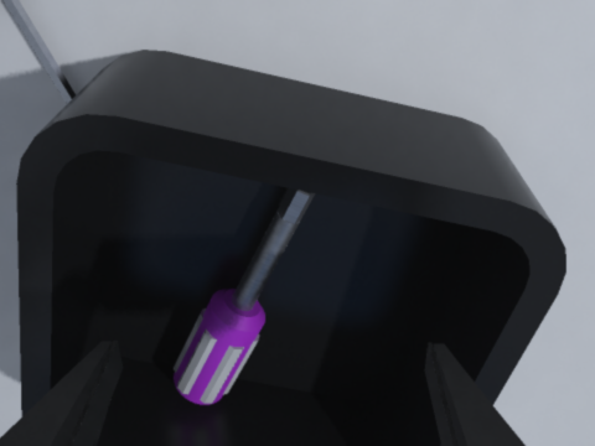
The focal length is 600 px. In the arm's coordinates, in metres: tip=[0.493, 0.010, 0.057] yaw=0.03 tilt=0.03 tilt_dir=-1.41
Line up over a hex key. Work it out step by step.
Hex key: at (32, 40)
Spot straight below the gripper: (280, 246)
Gap right in the picture ≈ -0.062 m
Gap up in the picture ≈ 0.055 m
Picture right, in the arm's axes = (cos(yaw), sin(yaw)) = (cos(0.03), sin(0.03)) = (1.000, 0.030)
Picture up, in the arm's axes = (-sin(yaw), cos(yaw)) = (-0.030, 1.000)
Move = gap right × picture right + gap up × picture up = -0.062 × (1.000, 0.030) + 0.055 × (-0.030, 1.000) = (-0.064, 0.053) m
Goal = tip + move = (0.493, 0.010) + (-0.064, 0.053) = (0.429, 0.063) m
Length of the move = √((-0.064)² + 0.053²) = 0.083 m
Lined up before the move (within 0.02 m)? 0.083 ≥ 0.02, so no
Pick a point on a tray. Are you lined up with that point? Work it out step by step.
Tray: at (327, 285)
Spot straight below the gripper: (280, 246)
Gap right in the picture ≈ 0.013 m
Gap up in the picture ≈ -0.024 m
Picture right, in the arm's axes = (cos(yaw), sin(yaw)) = (cos(0.03), sin(0.03)) = (1.000, 0.030)
Picture up, in the arm's axes = (-sin(yaw), cos(yaw)) = (-0.030, 1.000)
Move = gap right × picture right + gap up × picture up = 0.013 × (1.000, 0.030) + (-0.024) × (-0.030, 1.000) = (0.014, -0.024) m
Goal = tip + move = (0.493, 0.010) + (0.014, -0.024) = (0.507, -0.014) m
Length of the move = √(0.014² + (-0.024)²) = 0.028 m
Lined up (within 0.02 m)? 0.028 ≥ 0.02, so no
